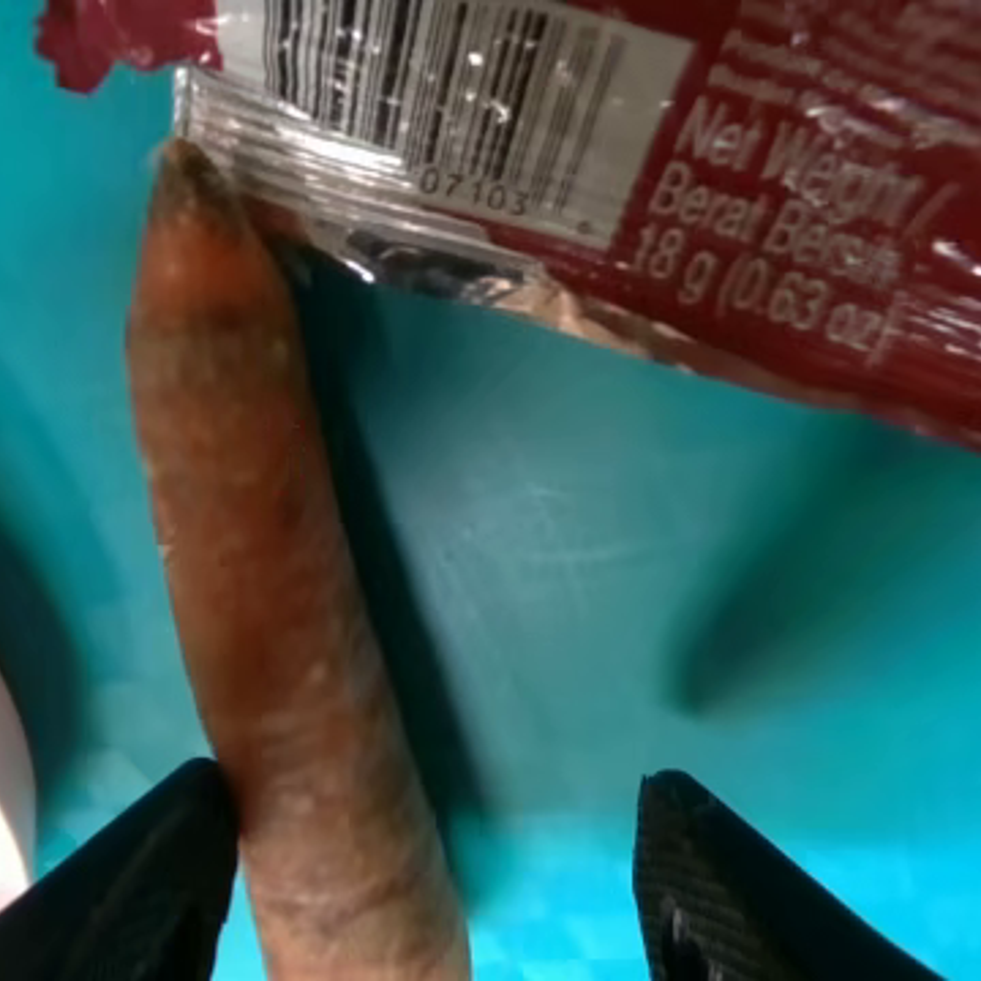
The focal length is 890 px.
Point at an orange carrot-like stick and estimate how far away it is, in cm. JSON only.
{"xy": [355, 900], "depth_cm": 9.2}
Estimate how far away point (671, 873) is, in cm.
8.3
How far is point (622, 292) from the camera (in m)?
0.063
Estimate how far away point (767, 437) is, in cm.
8.2
